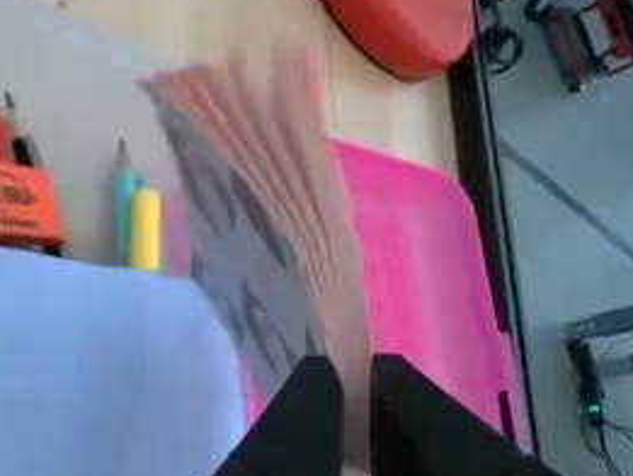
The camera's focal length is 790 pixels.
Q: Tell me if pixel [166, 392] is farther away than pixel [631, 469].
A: nope
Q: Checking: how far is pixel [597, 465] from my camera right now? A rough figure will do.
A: 2.5 metres
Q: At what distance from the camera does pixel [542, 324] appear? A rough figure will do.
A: 2.5 metres
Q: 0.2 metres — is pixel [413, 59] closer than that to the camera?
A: nope
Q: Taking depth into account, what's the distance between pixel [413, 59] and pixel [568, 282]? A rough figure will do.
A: 2.5 metres
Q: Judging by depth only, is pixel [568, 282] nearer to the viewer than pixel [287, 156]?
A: nope
